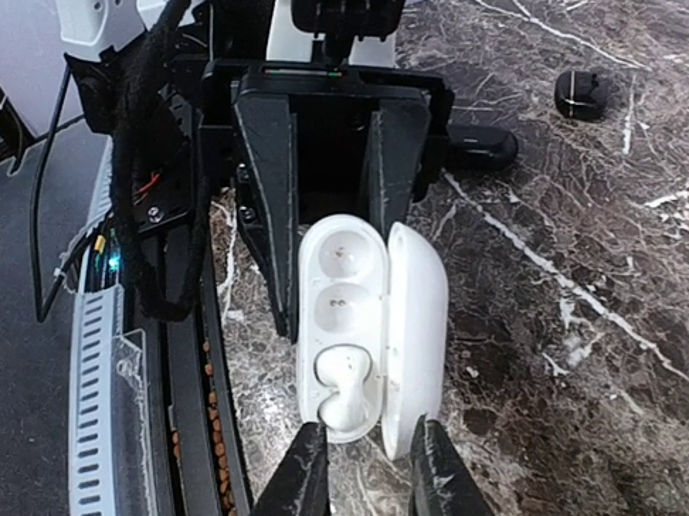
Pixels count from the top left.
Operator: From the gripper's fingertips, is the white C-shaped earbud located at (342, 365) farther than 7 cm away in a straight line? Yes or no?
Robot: No
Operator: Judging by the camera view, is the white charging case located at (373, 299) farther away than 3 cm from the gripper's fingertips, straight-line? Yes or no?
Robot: Yes
